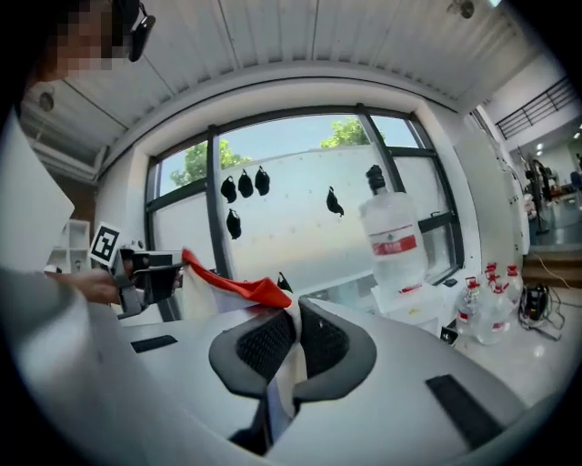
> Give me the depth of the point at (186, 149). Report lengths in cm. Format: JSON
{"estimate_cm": 116.5}
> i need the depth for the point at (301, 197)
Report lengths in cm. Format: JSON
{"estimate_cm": 116.0}
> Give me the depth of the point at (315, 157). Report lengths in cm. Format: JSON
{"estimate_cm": 119.2}
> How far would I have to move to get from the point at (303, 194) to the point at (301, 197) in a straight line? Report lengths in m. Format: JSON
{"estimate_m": 0.037}
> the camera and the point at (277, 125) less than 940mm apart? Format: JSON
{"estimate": false}
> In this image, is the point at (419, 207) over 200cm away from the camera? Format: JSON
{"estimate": false}
